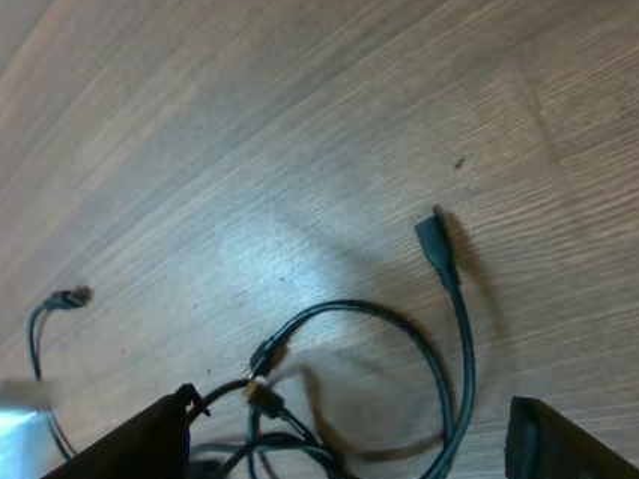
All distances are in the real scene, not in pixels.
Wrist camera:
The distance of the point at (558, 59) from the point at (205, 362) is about 31 cm.
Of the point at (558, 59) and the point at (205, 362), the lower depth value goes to the point at (558, 59).
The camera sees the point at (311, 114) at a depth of 30 cm.
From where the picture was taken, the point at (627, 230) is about 21 cm away.
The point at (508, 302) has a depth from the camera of 24 cm.
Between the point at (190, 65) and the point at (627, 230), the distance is 30 cm.
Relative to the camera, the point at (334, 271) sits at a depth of 30 cm.
